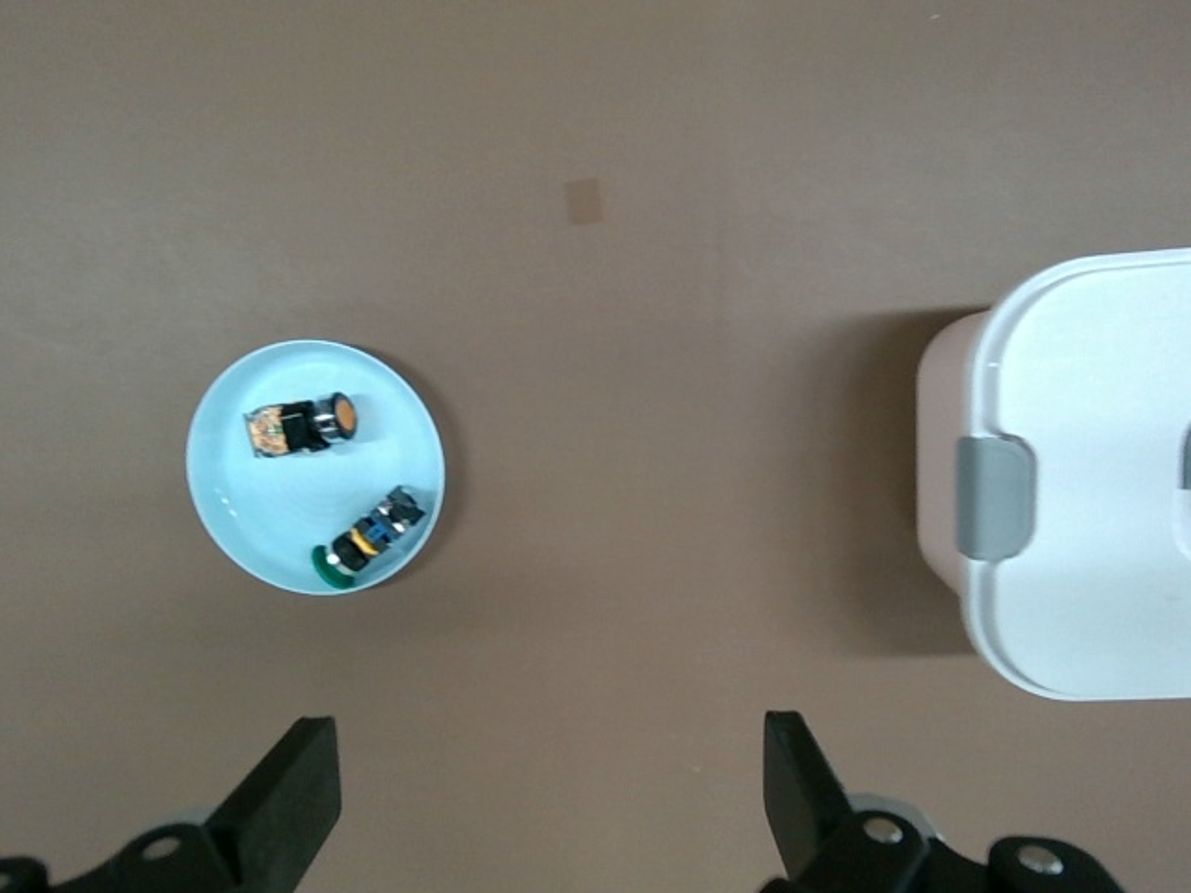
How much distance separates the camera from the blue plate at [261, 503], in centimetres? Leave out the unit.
53.6
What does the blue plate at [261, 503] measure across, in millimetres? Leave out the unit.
189
